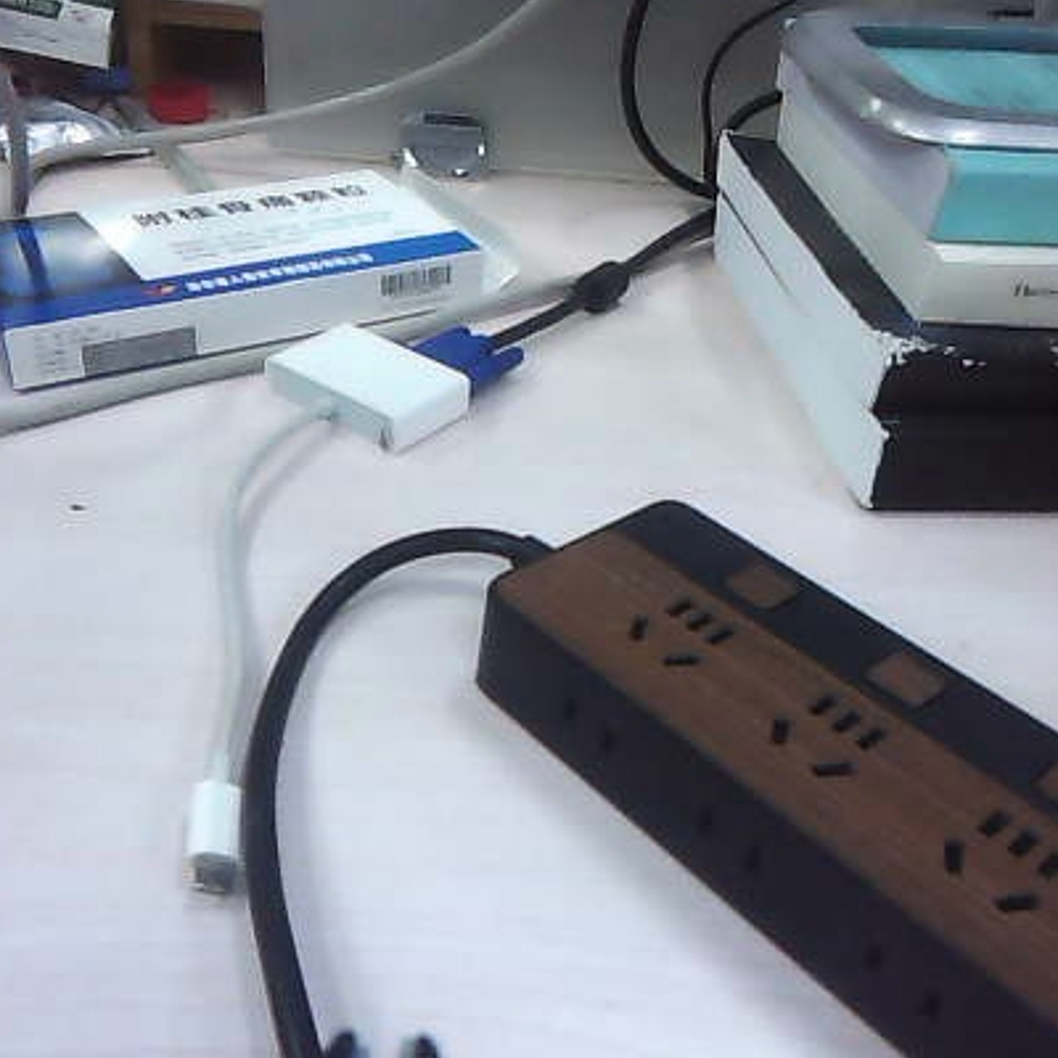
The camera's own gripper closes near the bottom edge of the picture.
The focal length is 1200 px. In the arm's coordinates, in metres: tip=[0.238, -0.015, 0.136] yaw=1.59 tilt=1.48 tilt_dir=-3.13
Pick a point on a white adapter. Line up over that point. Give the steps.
White adapter: pixel (371, 382)
Going straight down, the gripper lands: below the picture
Gap right in the picture ≈ -0.034 m
Gap up in the picture ≈ 0.315 m
Picture right, in the arm's axes = (cos(yaw), sin(yaw)) = (cos(1.59), sin(1.59)) = (-0.019, 1.000)
Picture up, in the arm's axes = (-sin(yaw), cos(yaw)) = (-1.000, -0.019)
Move = gap right × picture right + gap up × picture up = -0.034 × (-0.019, 1.000) + 0.315 × (-1.000, -0.019) = (-0.314, -0.040) m
Goal = tip + move = (0.238, -0.015) + (-0.314, -0.040) = (-0.076, -0.055) m
Length of the move = √((-0.314)² + (-0.040)²) = 0.317 m
Lined up to begin with (within 0.02 m)? 0.317 ≥ 0.02, so no
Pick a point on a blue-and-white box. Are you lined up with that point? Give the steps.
Blue-and-white box: pixel (228, 268)
Going straight down, the gripper lands: below the picture
Gap right in the picture ≈ -0.093 m
Gap up in the picture ≈ 0.380 m
Picture right, in the arm's axes = (cos(yaw), sin(yaw)) = (cos(1.59), sin(1.59)) = (-0.019, 1.000)
Picture up, in the arm's axes = (-sin(yaw), cos(yaw)) = (-1.000, -0.019)
Move = gap right × picture right + gap up × picture up = -0.093 × (-0.019, 1.000) + 0.380 × (-1.000, -0.019) = (-0.378, -0.100) m
Goal = tip + move = (0.238, -0.015) + (-0.378, -0.100) = (-0.140, -0.115) m
Length of the move = √((-0.378)² + (-0.100)²) = 0.391 m
Lined up (within 0.02 m)? 0.391 ≥ 0.02, so no
